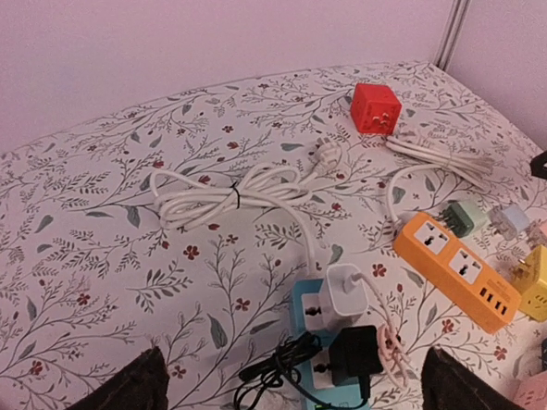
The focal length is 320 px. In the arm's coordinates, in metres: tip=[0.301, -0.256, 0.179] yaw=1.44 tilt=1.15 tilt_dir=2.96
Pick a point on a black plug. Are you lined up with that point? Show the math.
Black plug: pixel (354, 354)
Where the gripper would land, going straight down: (271, 409)
Offset right in the image ≈ 0.050 m
Offset up in the image ≈ 0.030 m
Image right, in the arm's axes = (cos(yaw), sin(yaw)) = (cos(1.44), sin(1.44)) = (0.130, 0.991)
Image up, in the arm's axes = (-sin(yaw), cos(yaw)) = (-0.991, 0.130)
Move = offset right × image right + offset up × image up = 0.050 × (0.130, 0.991) + 0.030 × (-0.991, 0.130) = (-0.023, 0.053) m
Goal = tip + move = (0.301, -0.256) + (-0.023, 0.053) = (0.278, -0.203) m
Length of the move = √((-0.023)² + 0.053²) = 0.058 m
Lined up (within 0.02 m)? 0.058 ≥ 0.02, so no
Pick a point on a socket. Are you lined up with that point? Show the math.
Socket: pixel (313, 312)
Where the gripper would land, going straight down: (271, 409)
Offset right in the image ≈ 0.033 m
Offset up in the image ≈ 0.081 m
Image right, in the arm's axes = (cos(yaw), sin(yaw)) = (cos(1.44), sin(1.44)) = (0.130, 0.991)
Image up, in the arm's axes = (-sin(yaw), cos(yaw)) = (-0.991, 0.130)
Move = offset right × image right + offset up × image up = 0.033 × (0.130, 0.991) + 0.081 × (-0.991, 0.130) = (-0.076, 0.043) m
Goal = tip + move = (0.301, -0.256) + (-0.076, 0.043) = (0.225, -0.213) m
Length of the move = √((-0.076)² + 0.043²) = 0.087 m
Lined up (within 0.02 m)? 0.087 ≥ 0.02, so no
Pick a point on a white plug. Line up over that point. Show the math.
White plug: pixel (346, 292)
Where the gripper would land, going straight down: (271, 409)
Offset right in the image ≈ 0.049 m
Offset up in the image ≈ 0.078 m
Image right, in the arm's axes = (cos(yaw), sin(yaw)) = (cos(1.44), sin(1.44)) = (0.130, 0.991)
Image up, in the arm's axes = (-sin(yaw), cos(yaw)) = (-0.991, 0.130)
Move = offset right × image right + offset up × image up = 0.049 × (0.130, 0.991) + 0.078 × (-0.991, 0.130) = (-0.071, 0.059) m
Goal = tip + move = (0.301, -0.256) + (-0.071, 0.059) = (0.230, -0.197) m
Length of the move = √((-0.071)² + 0.059²) = 0.092 m
Lined up before moving (within 0.02 m)? 0.092 ≥ 0.02, so no
